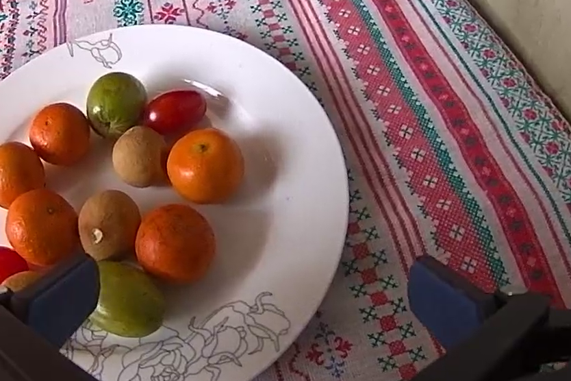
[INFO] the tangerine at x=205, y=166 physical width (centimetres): 3.2
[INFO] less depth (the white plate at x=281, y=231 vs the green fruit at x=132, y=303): green fruit
